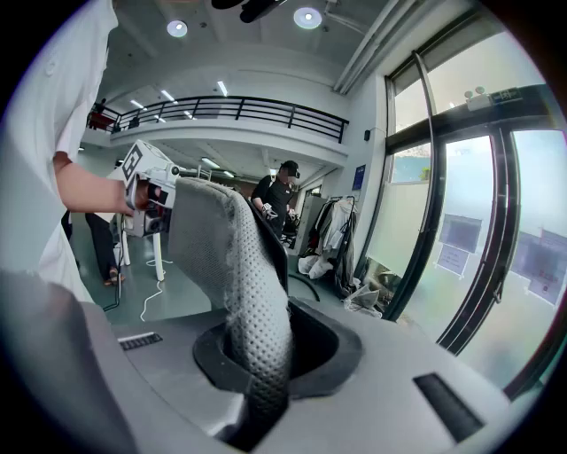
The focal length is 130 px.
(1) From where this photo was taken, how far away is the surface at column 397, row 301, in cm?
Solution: 117.6 centimeters.
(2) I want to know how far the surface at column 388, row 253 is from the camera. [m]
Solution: 1.589 meters.
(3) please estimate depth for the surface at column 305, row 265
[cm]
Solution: 225.7 centimeters.
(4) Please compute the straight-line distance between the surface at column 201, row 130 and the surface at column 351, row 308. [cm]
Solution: 432.5 centimeters.
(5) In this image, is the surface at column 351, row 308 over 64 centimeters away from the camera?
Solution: Yes.
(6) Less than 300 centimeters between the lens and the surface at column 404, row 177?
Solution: Yes.
